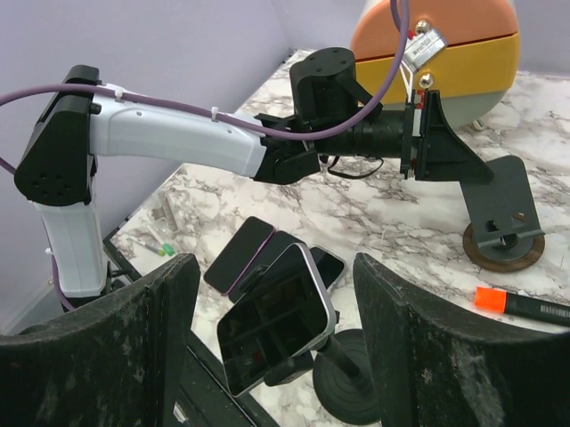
[request] If a tool sweeps the brown disc leftward in the camera image, does the brown disc get closer to the phone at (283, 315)? Format: JSON
[reply] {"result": "yes"}
[request] If I tell someone standing where the camera is to look right of the phone to find the brown disc, is that correct advice? Format: JSON
[reply] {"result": "yes"}
[request] With a depth crop keeping only points closer than some threshold, which of the brown disc or the phone could be kept while the other is removed? Format: JSON
[reply] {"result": "the phone"}
